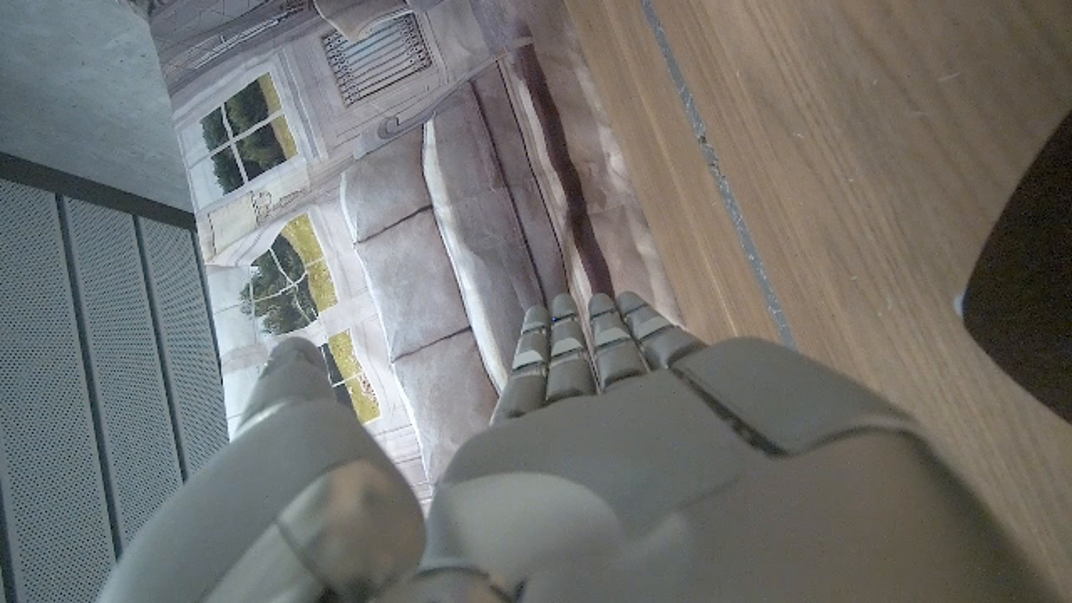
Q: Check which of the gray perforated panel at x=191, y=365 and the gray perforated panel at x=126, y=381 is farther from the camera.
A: The gray perforated panel at x=191, y=365 is more distant.
